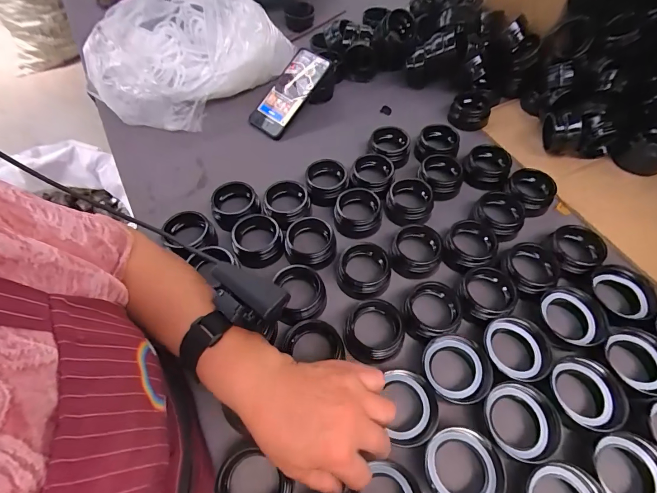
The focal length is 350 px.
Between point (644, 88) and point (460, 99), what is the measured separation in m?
0.27

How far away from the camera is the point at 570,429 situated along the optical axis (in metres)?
0.34

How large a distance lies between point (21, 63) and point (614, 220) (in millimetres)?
2831

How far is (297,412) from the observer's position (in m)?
0.26

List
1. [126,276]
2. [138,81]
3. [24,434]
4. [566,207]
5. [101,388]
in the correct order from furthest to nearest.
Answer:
[138,81]
[566,207]
[126,276]
[101,388]
[24,434]

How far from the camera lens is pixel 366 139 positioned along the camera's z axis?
0.58m

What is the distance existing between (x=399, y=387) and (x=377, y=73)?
0.62m

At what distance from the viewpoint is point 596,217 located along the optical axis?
0.49 m

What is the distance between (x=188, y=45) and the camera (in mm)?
694

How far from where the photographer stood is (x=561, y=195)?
0.51 meters

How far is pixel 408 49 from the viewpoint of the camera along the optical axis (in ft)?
2.08

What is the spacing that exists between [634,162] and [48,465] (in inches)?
28.68

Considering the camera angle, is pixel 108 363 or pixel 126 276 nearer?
pixel 108 363

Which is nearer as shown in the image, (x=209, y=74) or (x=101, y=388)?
(x=101, y=388)

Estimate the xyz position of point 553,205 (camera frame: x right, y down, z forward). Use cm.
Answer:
(31.9, -5.8, 49.7)

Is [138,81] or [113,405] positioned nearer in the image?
[113,405]

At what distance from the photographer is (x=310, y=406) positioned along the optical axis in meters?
0.26

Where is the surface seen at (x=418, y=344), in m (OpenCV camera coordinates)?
(0.101, 0.111, 0.395)

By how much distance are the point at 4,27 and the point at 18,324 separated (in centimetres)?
261.9

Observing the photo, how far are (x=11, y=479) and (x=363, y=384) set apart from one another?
0.22 m

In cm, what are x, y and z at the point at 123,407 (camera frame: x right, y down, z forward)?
(-14.0, 10.9, 23.9)

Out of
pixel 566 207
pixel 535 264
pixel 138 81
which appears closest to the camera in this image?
pixel 535 264

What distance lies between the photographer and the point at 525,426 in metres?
0.35
